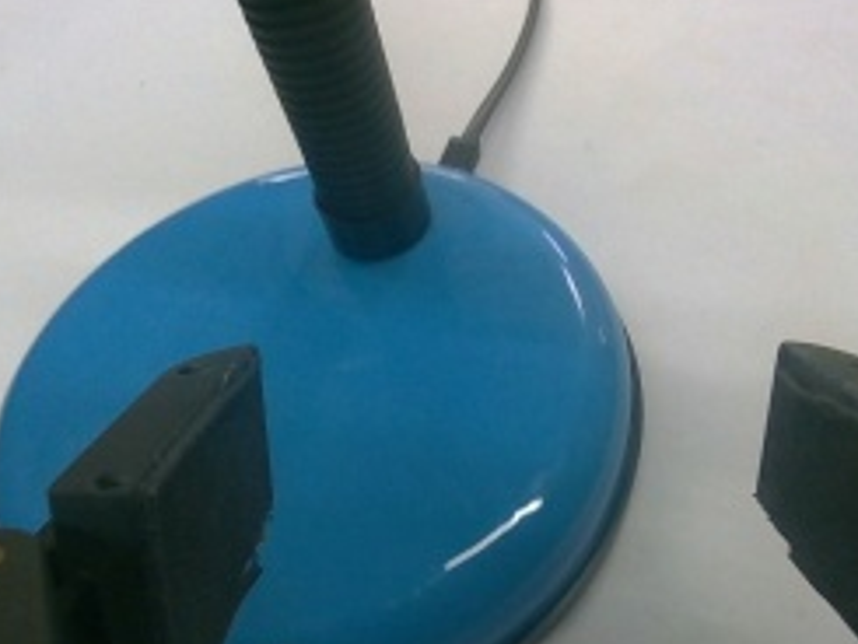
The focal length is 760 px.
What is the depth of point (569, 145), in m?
0.227
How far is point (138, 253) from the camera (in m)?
0.185
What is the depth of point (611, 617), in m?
0.144
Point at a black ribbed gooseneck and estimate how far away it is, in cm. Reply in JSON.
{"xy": [309, 19], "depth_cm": 12.7}
